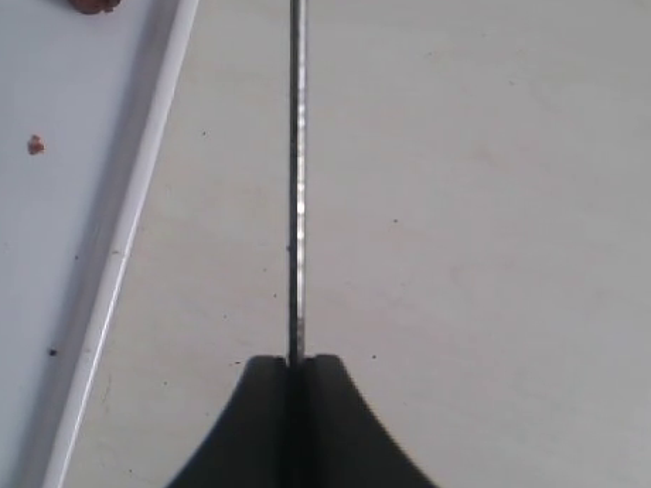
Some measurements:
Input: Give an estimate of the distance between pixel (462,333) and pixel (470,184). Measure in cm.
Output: The actual distance between pixel (462,333) and pixel (470,184) is close to 5.4 centimeters.
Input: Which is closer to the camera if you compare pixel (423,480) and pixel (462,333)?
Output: Of pixel (462,333) and pixel (423,480), the one nearer the lens is pixel (423,480).
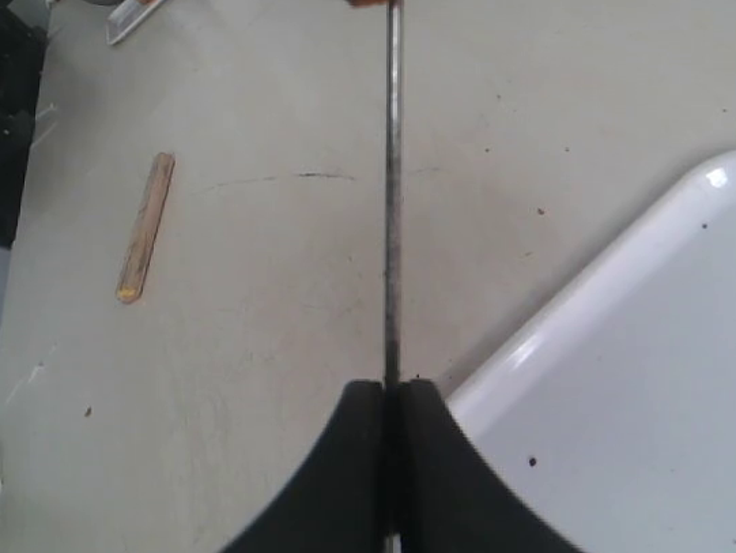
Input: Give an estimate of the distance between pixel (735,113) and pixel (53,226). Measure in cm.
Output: The actual distance between pixel (735,113) and pixel (53,226) is close to 64.3 centimeters.
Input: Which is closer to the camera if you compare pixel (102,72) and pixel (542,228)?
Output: Of pixel (542,228) and pixel (102,72), the one nearer the lens is pixel (542,228).
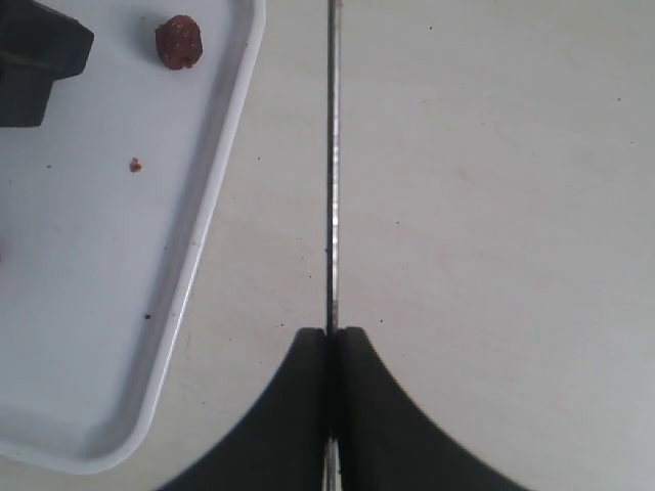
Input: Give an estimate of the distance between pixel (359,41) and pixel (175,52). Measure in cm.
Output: The actual distance between pixel (359,41) and pixel (175,52) is close to 9.1 centimeters.
